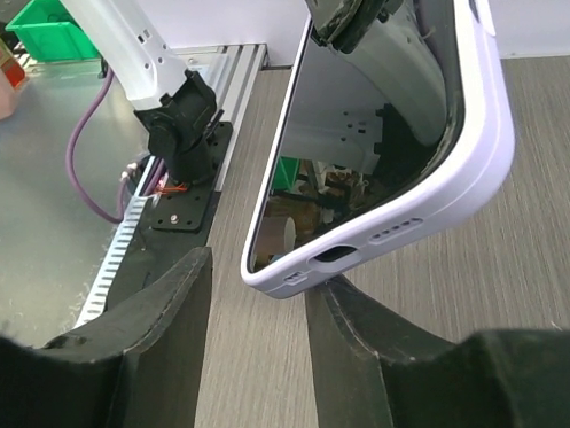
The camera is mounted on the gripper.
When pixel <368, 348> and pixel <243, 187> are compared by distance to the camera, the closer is pixel <368, 348>.
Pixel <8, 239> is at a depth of 60.2 cm.
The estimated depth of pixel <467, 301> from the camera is 45.6 cm.
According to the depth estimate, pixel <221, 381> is 44.2 cm from the camera.
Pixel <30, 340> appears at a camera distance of 50.1 cm.
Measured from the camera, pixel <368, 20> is 15.2 cm away.
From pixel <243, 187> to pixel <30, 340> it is 31.3 cm.
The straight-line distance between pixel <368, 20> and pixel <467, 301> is 37.3 cm.
